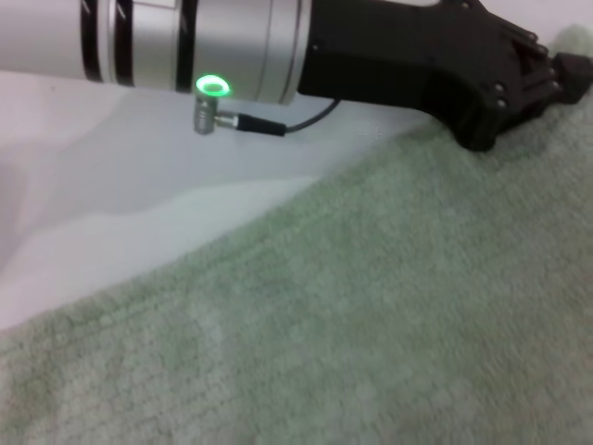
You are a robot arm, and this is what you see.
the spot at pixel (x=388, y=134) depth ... 293 millimetres
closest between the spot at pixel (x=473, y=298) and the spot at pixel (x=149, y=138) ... The spot at pixel (x=473, y=298)
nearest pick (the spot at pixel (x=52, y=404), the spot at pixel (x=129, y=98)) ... The spot at pixel (x=52, y=404)
